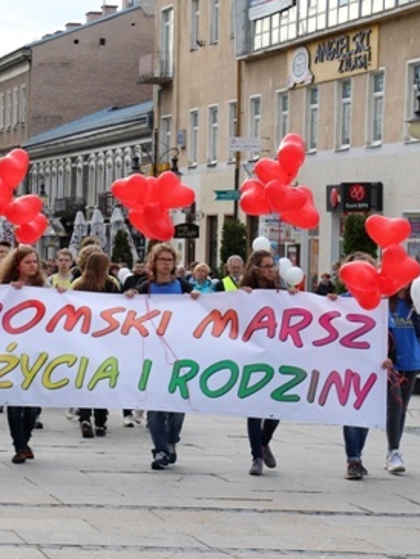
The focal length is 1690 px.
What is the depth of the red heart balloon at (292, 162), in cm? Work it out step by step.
Endpoints: (289, 141), (289, 183)
Actual size ≈ 36.1 cm
Size in the image = 183 − 141 = 42 px
Depth = focal length × actual size ÷ size in the image = 1690 × 36.1 ÷ 42 = 1452.6 cm
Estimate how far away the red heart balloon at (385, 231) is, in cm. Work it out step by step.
Endpoints: (365, 229), (411, 229)
Actual size ≈ 36.0 cm
Size in the image = 411 − 365 = 46 px
Depth = focal length × actual size ÷ size in the image = 1690 × 36.0 ÷ 46 = 1322.6 cm
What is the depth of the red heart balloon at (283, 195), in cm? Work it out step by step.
Endpoints: (264, 191), (308, 191)
Actual size ≈ 36.2 cm
Size in the image = 308 − 264 = 44 px
Depth = focal length × actual size ÷ size in the image = 1690 × 36.2 ÷ 44 = 1390.4 cm
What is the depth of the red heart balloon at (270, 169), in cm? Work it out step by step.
Endpoints: (253, 173), (289, 175)
Actual size ≈ 30.9 cm
Size in the image = √((289 − 253)² + (175 − 173)²) = 36 px
Depth = focal length × actual size ÷ size in the image = 1690 × 30.9 ÷ 36 = 1450.6 cm
